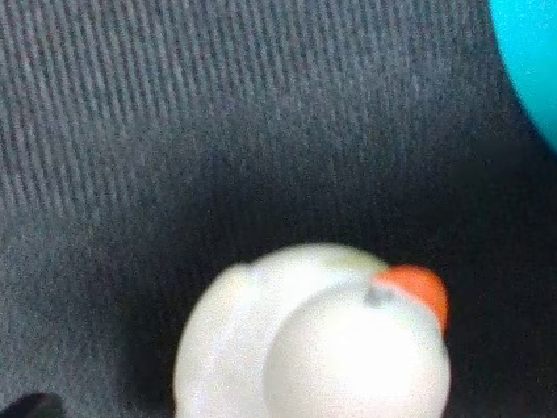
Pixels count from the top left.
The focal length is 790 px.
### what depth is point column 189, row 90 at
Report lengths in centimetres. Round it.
About 14 centimetres.

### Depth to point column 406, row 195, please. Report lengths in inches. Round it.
Around 6 inches.

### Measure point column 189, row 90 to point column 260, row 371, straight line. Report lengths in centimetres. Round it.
About 5 centimetres, straight-line.

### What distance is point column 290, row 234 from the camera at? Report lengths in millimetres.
I'd say 140 millimetres.

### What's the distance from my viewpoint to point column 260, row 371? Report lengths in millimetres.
It's about 115 millimetres away.

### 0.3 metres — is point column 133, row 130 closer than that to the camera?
yes

